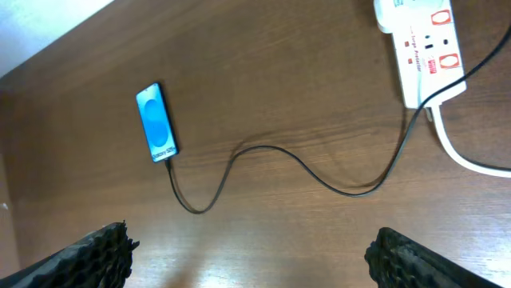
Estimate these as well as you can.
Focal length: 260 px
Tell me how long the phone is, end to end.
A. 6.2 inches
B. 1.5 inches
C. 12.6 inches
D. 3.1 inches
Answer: A
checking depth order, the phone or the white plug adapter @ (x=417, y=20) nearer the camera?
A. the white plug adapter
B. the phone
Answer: A
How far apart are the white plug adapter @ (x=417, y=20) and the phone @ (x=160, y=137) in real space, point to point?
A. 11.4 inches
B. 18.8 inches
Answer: B
